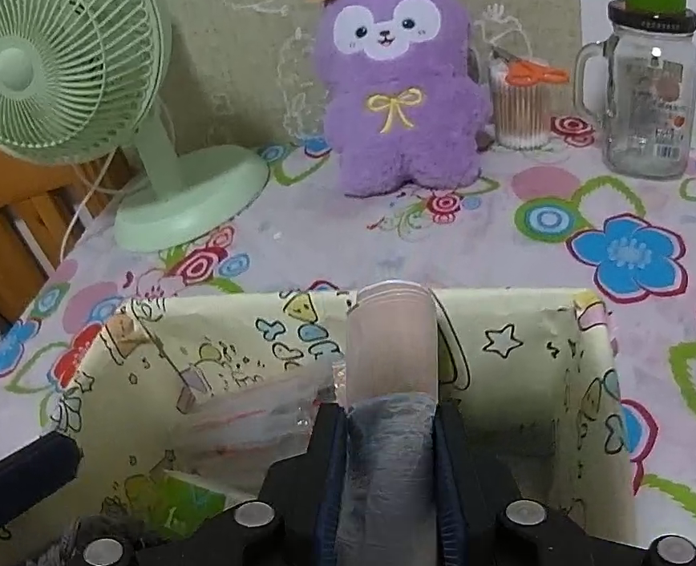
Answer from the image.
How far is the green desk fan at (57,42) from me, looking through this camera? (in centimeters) approx. 26.6 centimetres
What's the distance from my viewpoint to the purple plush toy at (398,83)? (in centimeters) approx. 36.2 centimetres
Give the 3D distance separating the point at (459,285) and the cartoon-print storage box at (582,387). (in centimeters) approx. 17.7 centimetres
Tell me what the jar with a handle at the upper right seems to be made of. The jar seems to be made of clear glass.
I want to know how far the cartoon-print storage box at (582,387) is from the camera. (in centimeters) approx. 13.3 centimetres
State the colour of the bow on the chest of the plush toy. The bow is yellow.
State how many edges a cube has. A cube has twelve edges.
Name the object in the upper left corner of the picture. It is an electric fan on a stand.
